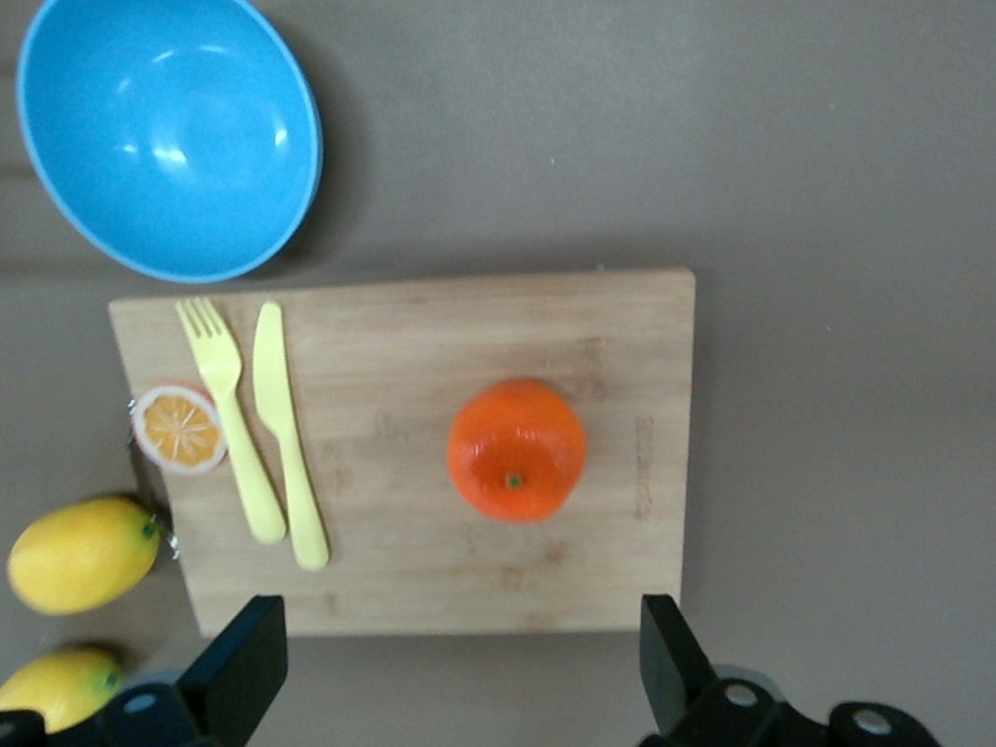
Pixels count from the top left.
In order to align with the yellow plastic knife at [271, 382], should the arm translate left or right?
left
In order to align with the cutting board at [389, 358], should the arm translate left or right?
left
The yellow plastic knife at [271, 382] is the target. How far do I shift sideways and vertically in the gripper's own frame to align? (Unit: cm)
12 centimetres to the left, 4 centimetres up
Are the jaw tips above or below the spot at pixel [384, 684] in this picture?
above
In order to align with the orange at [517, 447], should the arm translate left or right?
right
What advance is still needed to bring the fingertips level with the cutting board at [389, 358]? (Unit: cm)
19 centimetres
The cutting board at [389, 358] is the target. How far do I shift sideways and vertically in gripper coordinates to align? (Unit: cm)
5 centimetres to the left, 6 centimetres up
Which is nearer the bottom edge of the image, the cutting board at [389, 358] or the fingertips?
the fingertips
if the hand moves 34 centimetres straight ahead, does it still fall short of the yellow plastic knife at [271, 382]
no
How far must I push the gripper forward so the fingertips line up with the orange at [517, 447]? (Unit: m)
0.14 metres
